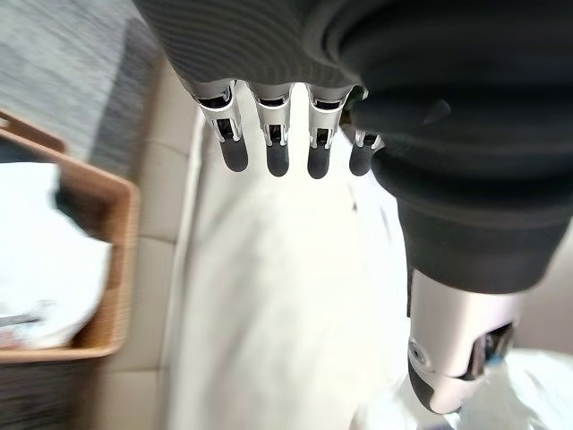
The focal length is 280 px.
Tell me how far into the scene the spot at (x=282, y=345) sits, measured from the camera. [cm] No need to be exact. 42 centimetres
Tell me how far into the scene the spot at (x=274, y=204) sits, measured from the camera. [cm] No need to be exact. 52 centimetres
Tell me how far into the scene the spot at (x=298, y=291) sits, measured from the camera. [cm] No need to be exact. 47 centimetres
Tell me how far into the scene the spot at (x=40, y=276) sits, measured from the camera. [cm] No need to be exact. 34 centimetres
